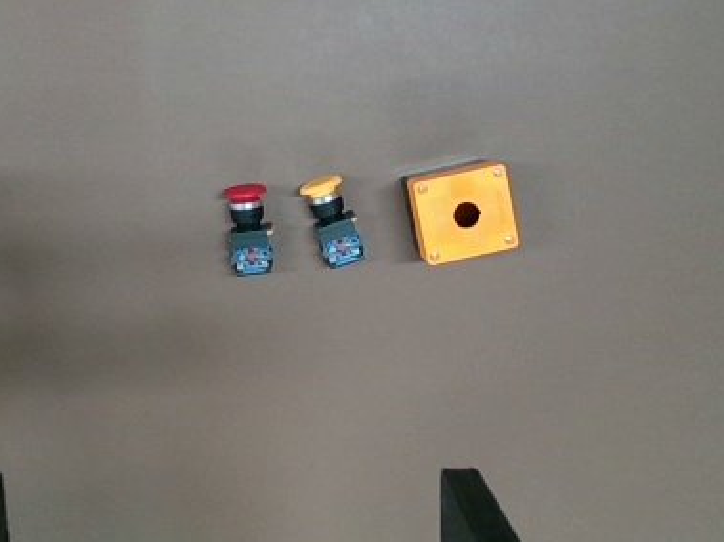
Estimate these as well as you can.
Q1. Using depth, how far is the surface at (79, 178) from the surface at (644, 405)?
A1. 56.9 cm

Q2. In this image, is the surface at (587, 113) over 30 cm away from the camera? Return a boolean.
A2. True

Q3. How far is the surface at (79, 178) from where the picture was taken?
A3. 63.7 cm

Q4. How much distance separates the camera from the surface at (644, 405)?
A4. 74.4 cm

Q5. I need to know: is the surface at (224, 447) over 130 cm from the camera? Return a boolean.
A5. False

